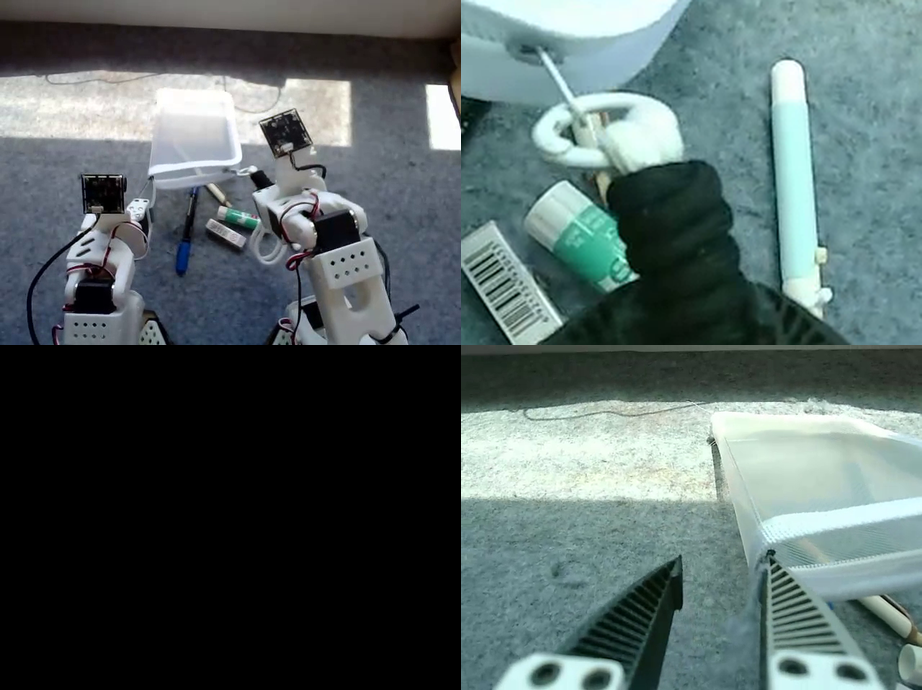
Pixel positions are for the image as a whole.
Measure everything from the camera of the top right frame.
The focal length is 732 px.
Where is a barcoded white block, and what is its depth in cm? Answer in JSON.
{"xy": [507, 287], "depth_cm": 21.7}
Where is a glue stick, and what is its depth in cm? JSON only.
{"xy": [582, 237], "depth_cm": 21.9}
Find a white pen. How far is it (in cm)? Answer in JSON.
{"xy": [792, 181], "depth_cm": 23.5}
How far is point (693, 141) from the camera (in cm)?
24.4
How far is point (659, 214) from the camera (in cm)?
11.1
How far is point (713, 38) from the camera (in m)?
0.252
